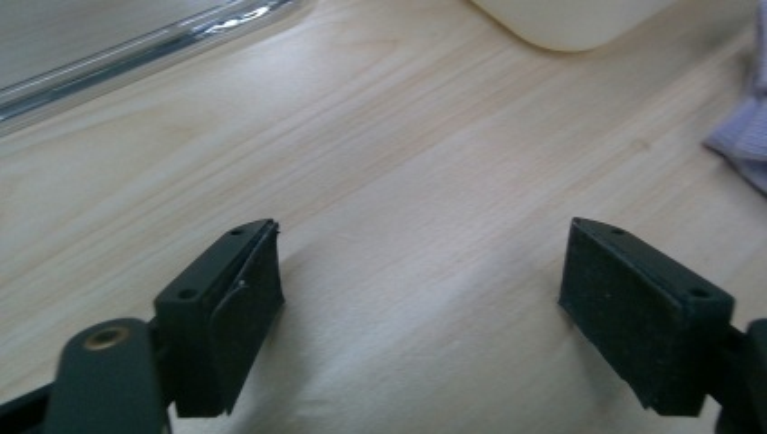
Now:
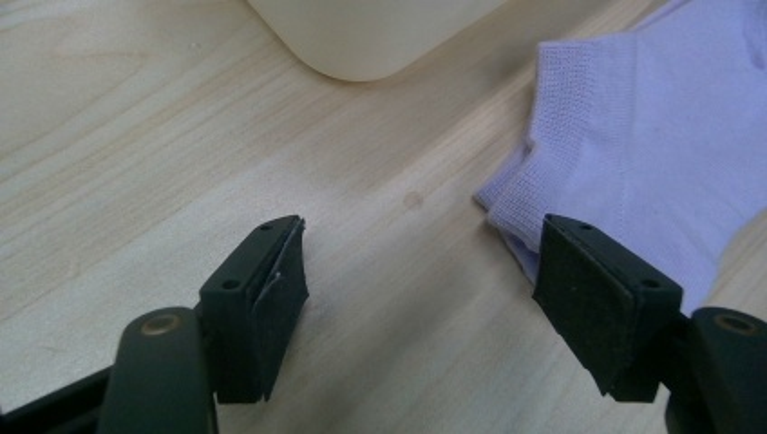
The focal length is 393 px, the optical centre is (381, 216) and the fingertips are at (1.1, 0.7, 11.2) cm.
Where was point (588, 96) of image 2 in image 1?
out of view
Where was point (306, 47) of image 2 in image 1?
[524, 25]
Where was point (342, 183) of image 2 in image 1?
[570, 129]
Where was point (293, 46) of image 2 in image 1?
[513, 26]
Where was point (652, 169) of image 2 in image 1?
out of view
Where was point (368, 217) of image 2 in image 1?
[598, 157]
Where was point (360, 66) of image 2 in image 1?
[574, 35]
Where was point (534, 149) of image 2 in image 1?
out of view
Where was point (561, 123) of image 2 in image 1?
out of view
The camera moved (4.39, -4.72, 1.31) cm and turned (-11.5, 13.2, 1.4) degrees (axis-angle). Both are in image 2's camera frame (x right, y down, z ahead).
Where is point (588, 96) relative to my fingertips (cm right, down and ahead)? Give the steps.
In image 1: out of view, so can't triangulate
Depth: about 13.6 cm
Right of the camera = (x - centre x) * depth / focal length = (588 - 381) * 13.6 / 393 = 7.2 cm
Down from the camera = (y - centre y) * depth / focal length = (96 - 216) * 13.6 / 393 = -4.2 cm
From the fingertips = (right, down, depth) - fingertips = (7.2, -4.2, 13.6) - (1.1, 0.7, 11.2) = (6.1, -4.9, 2.4) cm
Would closing now pinch that exact spot? no
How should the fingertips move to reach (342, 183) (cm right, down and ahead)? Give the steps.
In image 1: (570, 129)
Lens distortion: small
Without the rotation = (570, 129) rotated by (11.5, -13.2, -1.4) degrees = (473, 48)
Shift in y = 48 - 183 = -135 px
Pixels from centre = 48 - 216 = -168 px
Depth = (focal length * move down - pixels from centre * move ahead) / shift = (393 * (-4.72) - (-168) * 1.31) / (-135) = (-1854.96 - (-220.08)) / (-135) = -1634.88 / (-135) = 12.1 cm
Right of the camera = (x - centre x) * depth / focal length = (342 - 381) * 12.1 / 393 = -1.2 cm
Down from the camera = (y - centre y) * depth / focal length = (183 - 216) * 12.1 / 393 = -1.0 cm
From the fingertips = (right, down, depth) - fingertips = (-1.2, -1.0, 12.1) - (1.1, 0.7, 11.2) = (-2.3, -1.7, 0.9) cm
Would closing now pinch that exact spot? maybe
